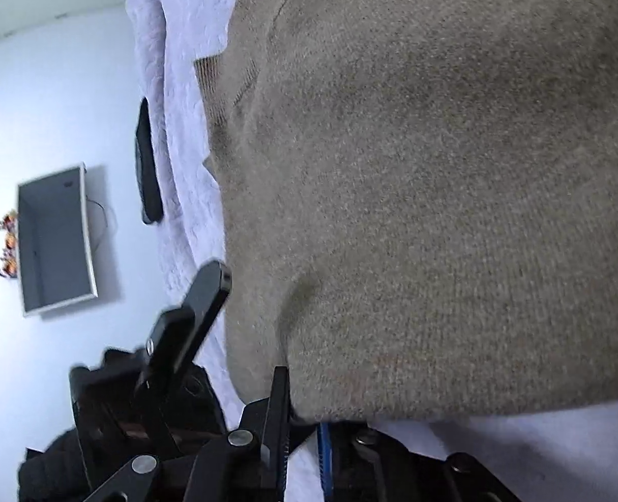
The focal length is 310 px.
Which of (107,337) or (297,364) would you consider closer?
(297,364)

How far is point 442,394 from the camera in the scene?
0.069 m

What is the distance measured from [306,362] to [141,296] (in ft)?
4.938

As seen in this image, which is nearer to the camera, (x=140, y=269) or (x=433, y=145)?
(x=433, y=145)

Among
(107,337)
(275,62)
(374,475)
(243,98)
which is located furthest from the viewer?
(107,337)

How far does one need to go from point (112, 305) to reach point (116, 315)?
5.0 centimetres

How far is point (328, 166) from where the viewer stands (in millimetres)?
132

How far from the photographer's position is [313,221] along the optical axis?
0.467 ft

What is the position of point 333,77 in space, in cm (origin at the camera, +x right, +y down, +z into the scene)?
(1.0, -7.0, 11.1)

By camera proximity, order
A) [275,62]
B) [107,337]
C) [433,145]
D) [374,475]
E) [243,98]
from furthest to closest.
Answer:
[107,337], [243,98], [275,62], [433,145], [374,475]

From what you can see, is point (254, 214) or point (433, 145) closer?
point (433, 145)

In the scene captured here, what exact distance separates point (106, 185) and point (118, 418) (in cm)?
168.1

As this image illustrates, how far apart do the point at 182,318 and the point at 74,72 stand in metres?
2.329

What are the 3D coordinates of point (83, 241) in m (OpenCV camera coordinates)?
(-1.077, -0.088, 1.227)

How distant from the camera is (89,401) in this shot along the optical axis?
85 millimetres

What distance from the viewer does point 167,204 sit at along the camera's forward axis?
500 millimetres

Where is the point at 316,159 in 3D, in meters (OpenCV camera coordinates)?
(0.003, -0.041, 0.138)

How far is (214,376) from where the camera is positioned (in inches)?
21.00

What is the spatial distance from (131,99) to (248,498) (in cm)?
207.9

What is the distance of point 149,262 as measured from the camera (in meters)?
1.412

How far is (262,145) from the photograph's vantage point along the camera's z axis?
180mm

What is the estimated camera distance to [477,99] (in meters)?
0.070

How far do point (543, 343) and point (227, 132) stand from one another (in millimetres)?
228
